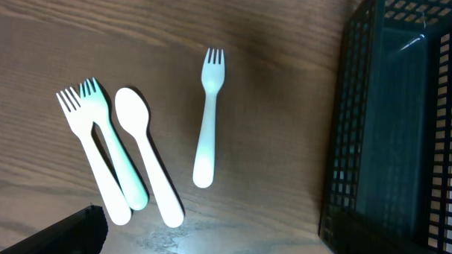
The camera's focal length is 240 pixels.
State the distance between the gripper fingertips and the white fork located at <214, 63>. 8.6in
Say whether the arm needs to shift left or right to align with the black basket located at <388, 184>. right
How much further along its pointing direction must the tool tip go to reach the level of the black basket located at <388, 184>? 5.7in
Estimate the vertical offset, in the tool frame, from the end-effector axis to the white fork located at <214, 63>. 0.9in up
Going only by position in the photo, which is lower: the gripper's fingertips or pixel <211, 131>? the gripper's fingertips
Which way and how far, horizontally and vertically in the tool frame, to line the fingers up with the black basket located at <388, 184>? 7.6in right / 3.8in down
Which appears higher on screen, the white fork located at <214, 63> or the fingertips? the white fork located at <214, 63>
